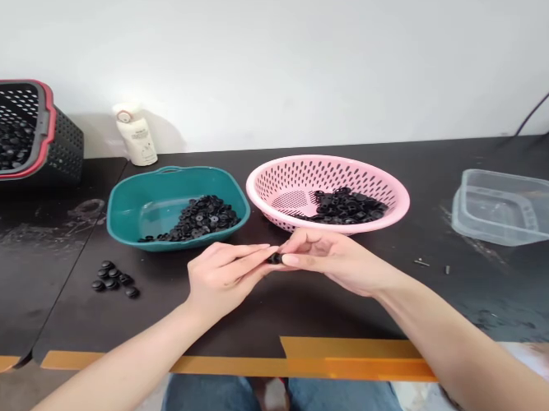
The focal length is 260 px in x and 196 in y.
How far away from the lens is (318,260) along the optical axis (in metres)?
0.29

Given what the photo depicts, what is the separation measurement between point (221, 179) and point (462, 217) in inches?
15.25

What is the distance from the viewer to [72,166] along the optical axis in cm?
46.1

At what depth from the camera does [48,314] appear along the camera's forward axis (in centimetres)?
28.4

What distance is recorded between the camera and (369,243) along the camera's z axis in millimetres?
477

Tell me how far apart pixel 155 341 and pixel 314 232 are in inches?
9.04

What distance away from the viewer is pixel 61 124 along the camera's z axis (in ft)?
1.38

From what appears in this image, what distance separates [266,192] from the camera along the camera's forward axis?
0.53 meters

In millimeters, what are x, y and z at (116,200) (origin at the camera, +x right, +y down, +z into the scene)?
(-261, -11, 383)

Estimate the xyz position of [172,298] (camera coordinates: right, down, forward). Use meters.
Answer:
(-0.146, 0.180, 0.351)

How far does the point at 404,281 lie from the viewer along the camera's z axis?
305mm

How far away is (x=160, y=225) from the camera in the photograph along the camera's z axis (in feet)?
1.43

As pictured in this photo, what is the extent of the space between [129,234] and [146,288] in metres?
0.11

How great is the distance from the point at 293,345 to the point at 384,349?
101 millimetres

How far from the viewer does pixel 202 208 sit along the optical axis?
0.46m

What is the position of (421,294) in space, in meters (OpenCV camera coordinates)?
(0.133, 0.114, 0.302)

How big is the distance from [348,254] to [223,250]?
12.8 centimetres
